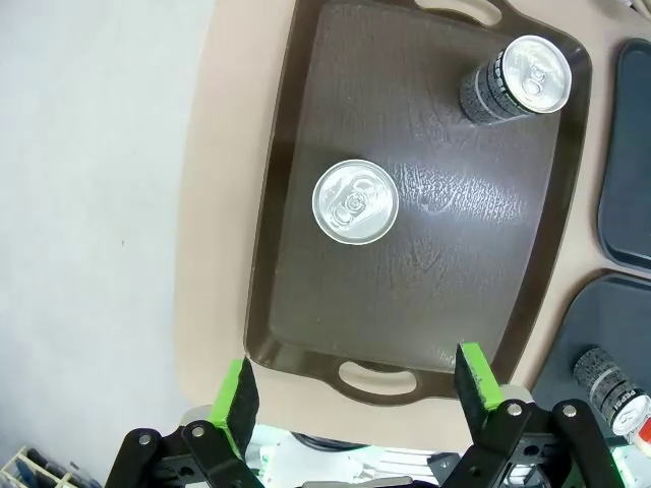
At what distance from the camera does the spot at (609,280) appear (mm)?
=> Maybe 337mm.
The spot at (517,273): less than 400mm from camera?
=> Yes.
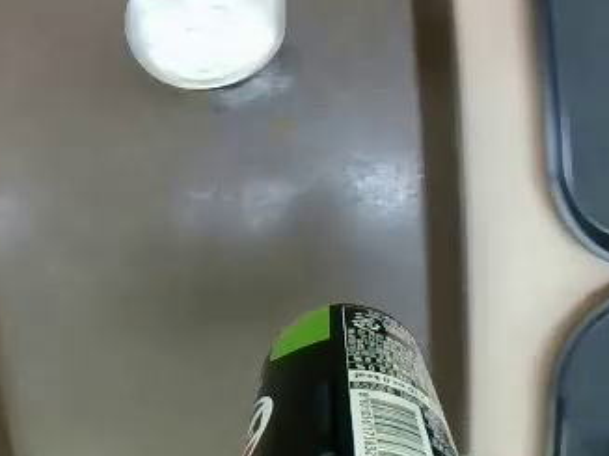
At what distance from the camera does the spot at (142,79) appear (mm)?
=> Maybe 345mm.
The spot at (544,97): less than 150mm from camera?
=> No.
